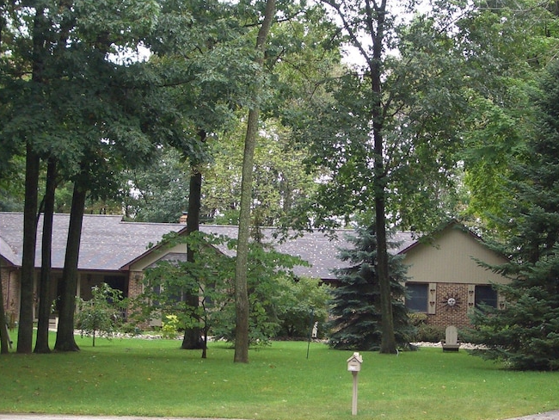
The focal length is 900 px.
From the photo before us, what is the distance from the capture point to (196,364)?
23.1m

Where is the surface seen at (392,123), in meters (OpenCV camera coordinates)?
(3.74, -2.85, 29.64)

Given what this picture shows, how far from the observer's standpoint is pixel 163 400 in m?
16.7

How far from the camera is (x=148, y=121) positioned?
2018cm

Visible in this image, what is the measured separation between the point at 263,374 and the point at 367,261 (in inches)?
590

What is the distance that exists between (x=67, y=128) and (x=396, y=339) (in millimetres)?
18528

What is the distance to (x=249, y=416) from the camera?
1497cm

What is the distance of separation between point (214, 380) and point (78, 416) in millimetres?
5463

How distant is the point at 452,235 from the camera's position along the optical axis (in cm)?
4192

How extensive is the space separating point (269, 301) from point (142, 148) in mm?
7509

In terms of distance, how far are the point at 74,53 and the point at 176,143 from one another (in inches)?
122

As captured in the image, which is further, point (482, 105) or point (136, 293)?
point (136, 293)

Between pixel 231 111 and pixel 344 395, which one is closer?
pixel 344 395

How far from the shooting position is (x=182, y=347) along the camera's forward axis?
2988 cm

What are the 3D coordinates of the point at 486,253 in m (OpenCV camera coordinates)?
(9.62, 2.02, 41.55)

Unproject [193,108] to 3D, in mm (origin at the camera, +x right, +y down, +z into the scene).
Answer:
(-1979, -2316, 20714)

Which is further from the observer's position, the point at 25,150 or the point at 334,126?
the point at 334,126

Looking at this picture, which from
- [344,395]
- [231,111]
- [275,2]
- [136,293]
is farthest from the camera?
[136,293]

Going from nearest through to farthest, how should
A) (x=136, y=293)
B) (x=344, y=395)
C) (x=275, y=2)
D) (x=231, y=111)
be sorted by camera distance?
(x=344, y=395) → (x=231, y=111) → (x=275, y=2) → (x=136, y=293)

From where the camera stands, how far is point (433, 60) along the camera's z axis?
2814 centimetres

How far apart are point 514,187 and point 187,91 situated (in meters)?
10.4

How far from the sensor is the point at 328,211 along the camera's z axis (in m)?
31.5

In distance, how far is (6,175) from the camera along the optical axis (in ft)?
78.4
